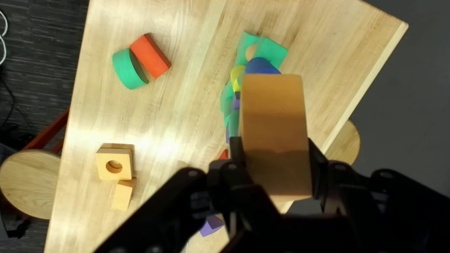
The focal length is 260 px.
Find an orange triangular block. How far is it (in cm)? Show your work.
Pixel: (274, 112)
Endpoints: (242, 146), (308, 139)
Size in the image = √((308 - 242)² + (146 - 139)²) = 66 px
Real size ≈ 4.0 cm
Distance from the camera = focal length × real size / size in the image = 260 × 4.0 / 66 = 15.8 cm
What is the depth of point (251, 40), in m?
0.44
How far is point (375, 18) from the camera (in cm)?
51.7
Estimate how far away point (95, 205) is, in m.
0.68
